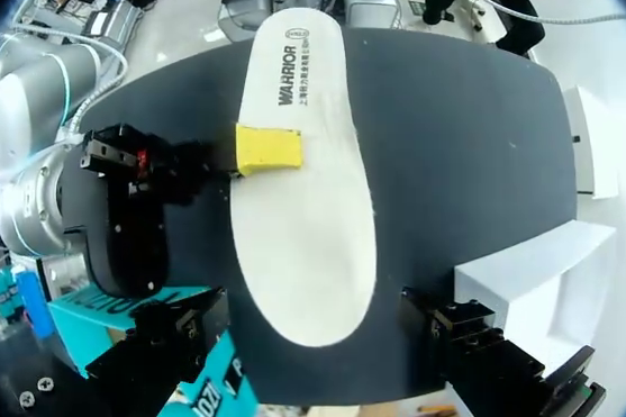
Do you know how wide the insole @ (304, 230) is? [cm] Best guess: 8.0 cm.
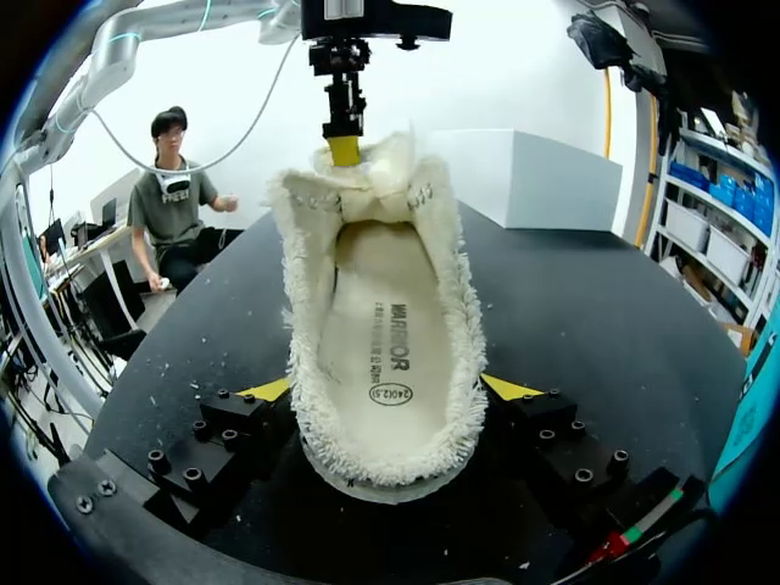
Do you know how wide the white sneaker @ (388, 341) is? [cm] Best guess: 7.2 cm.
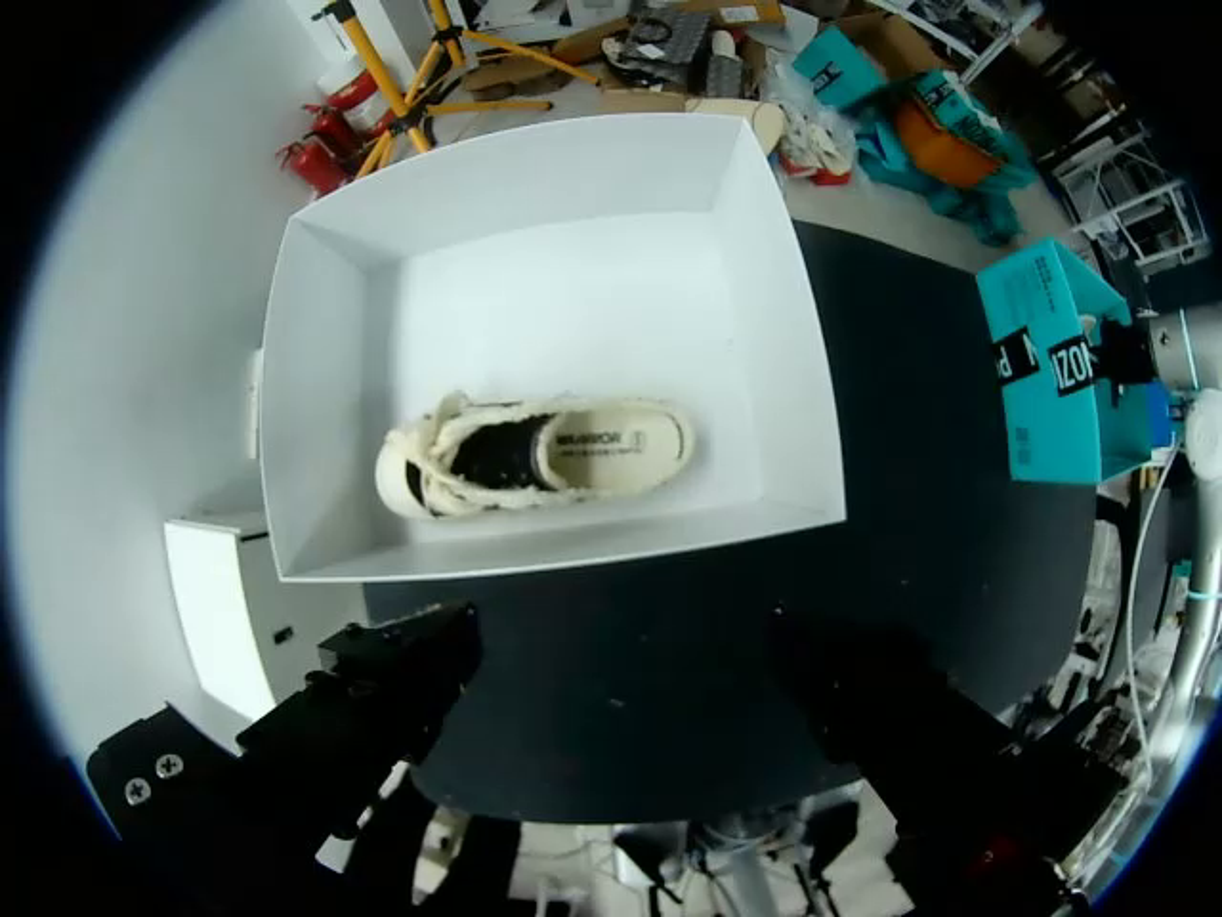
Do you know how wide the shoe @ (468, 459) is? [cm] Best guess: 6.7 cm.
